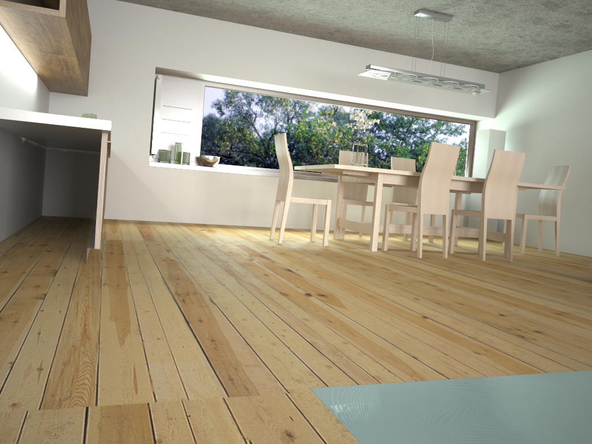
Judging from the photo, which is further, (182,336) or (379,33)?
(379,33)

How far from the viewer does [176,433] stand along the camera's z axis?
1.06 metres

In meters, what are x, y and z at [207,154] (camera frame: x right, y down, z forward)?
(-1.14, -0.67, 6.60)

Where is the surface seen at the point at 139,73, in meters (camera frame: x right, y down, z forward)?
(-1.79, -1.52, 5.85)

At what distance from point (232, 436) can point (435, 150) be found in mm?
3770

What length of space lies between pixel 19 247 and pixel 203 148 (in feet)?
11.4

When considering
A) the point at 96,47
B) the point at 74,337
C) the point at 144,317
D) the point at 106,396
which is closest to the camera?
the point at 106,396

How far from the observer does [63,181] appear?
18.5 feet

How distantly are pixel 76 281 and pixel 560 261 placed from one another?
4.66 m

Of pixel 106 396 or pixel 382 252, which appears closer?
pixel 106 396

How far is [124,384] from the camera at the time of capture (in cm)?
128

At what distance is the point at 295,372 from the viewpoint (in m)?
1.46

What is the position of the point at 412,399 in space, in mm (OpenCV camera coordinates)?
(302, 500, 1327)

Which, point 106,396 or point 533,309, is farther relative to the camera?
point 533,309

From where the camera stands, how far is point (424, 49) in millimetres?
6654

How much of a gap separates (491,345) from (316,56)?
17.4 feet

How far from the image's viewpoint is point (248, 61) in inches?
247

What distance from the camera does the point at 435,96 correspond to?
23.7 ft

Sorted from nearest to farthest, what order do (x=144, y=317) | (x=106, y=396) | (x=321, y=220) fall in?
(x=106, y=396)
(x=144, y=317)
(x=321, y=220)

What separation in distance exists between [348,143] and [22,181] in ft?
14.2

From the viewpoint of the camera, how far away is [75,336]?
1621 millimetres

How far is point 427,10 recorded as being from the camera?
5.26 metres

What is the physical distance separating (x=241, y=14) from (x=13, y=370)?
5254 mm
